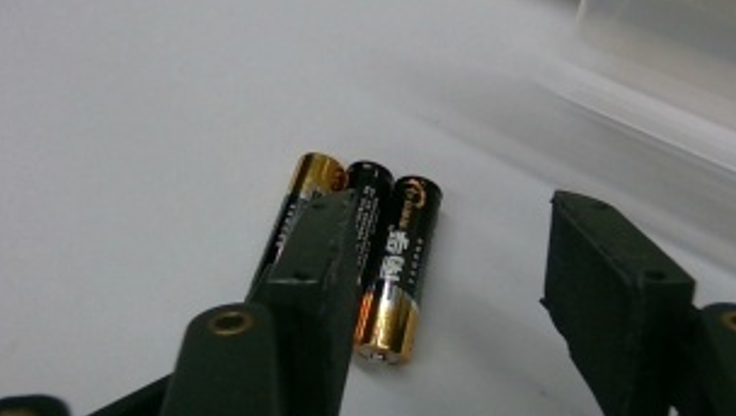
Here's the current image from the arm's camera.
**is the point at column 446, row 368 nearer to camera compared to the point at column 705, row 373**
No.

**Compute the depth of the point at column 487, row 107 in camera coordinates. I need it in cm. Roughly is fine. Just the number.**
17

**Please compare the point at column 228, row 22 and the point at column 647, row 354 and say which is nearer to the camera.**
point at column 647, row 354

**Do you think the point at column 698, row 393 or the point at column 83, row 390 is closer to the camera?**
point at column 698, row 393

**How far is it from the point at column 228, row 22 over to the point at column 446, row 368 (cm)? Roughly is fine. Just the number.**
15

